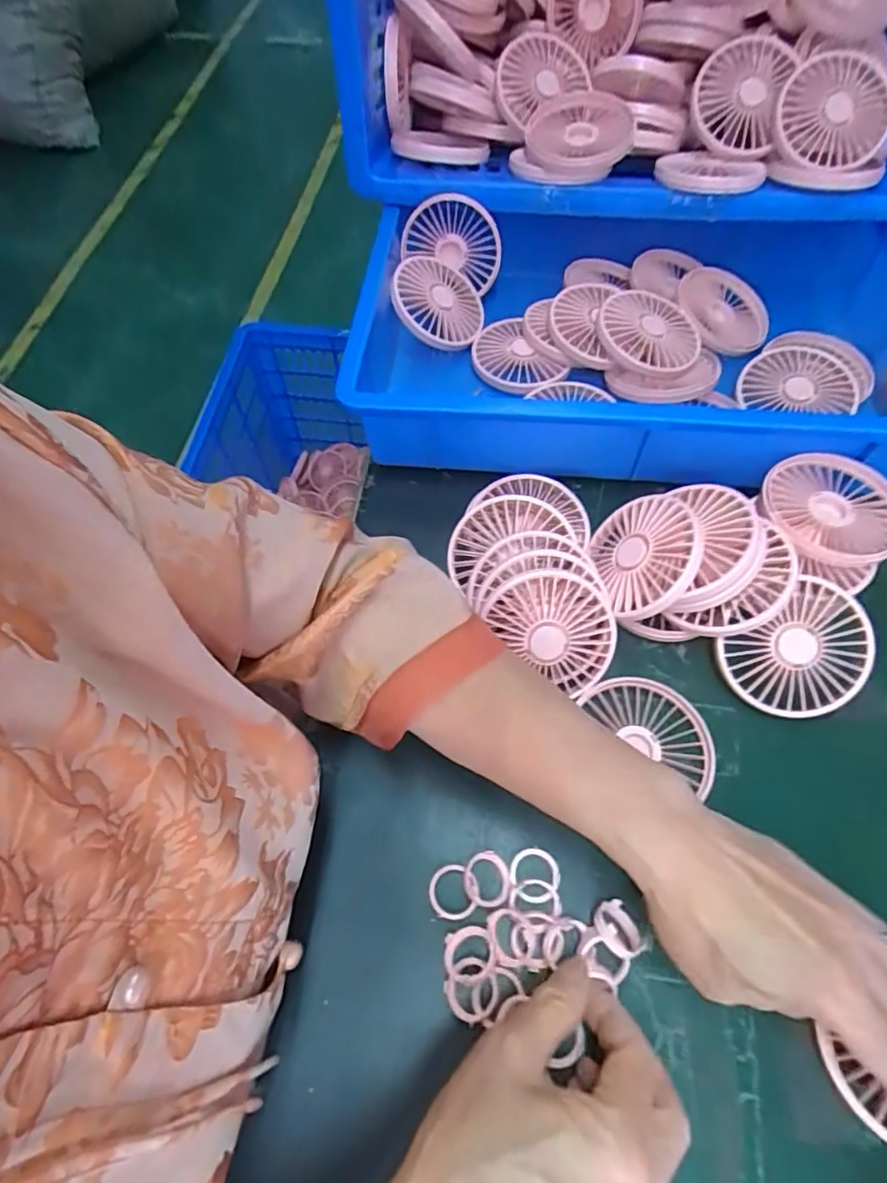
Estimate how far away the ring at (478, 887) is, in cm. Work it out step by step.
Endpoints: (487, 850), (487, 908)
Real size ≈ 3.2 cm
Size in pixels = 908 − 850 = 58 px
Focal length ≈ 580 px
Depth = focal length × real size ÷ size in pixels = 580 × 3.2 ÷ 58 = 32.0 cm
